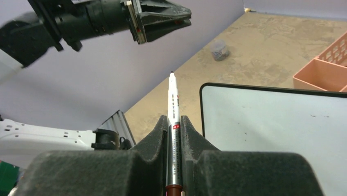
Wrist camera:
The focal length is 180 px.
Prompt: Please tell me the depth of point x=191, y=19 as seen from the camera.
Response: Roughly 727 mm.

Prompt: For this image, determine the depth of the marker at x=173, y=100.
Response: I'd say 153 mm.

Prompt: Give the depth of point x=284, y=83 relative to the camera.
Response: It's 467 mm away.

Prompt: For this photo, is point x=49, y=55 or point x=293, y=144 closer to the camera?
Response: It's point x=293, y=144.

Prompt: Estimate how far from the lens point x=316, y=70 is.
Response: The camera is 373 mm from point x=316, y=70.

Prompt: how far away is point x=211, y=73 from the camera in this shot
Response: It's 639 mm away.

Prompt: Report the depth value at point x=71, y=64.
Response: It's roughly 609 mm from the lens.

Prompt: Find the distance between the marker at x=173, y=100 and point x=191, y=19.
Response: Close to 667 mm.

